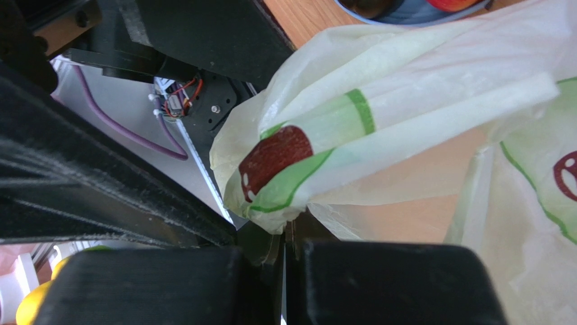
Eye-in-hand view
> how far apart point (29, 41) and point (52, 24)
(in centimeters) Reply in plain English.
Somewhere around 2.2 centimetres.
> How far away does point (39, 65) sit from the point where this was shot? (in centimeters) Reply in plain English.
About 9.4 centimetres.
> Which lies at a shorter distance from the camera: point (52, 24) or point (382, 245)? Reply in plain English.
It looks like point (382, 245) is nearer.
